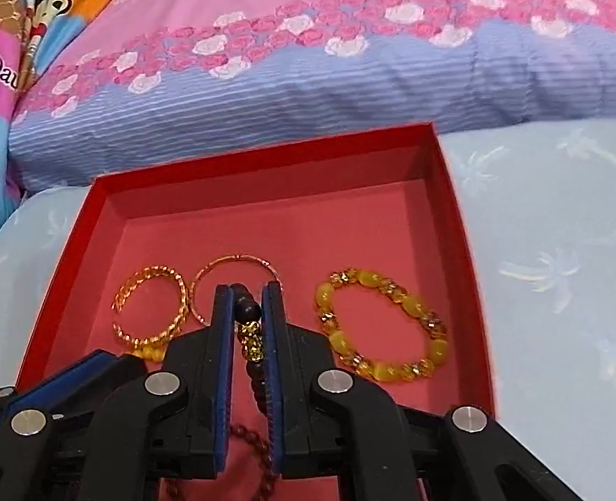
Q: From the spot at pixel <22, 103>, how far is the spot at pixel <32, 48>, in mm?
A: 93 mm
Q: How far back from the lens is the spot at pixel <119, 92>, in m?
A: 0.379 m
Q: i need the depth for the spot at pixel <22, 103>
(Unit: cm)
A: 43.1 cm
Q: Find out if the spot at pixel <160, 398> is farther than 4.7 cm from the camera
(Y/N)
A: Y
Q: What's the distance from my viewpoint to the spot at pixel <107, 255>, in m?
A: 0.294 m
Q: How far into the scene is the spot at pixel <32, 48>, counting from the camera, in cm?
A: 44.9 cm
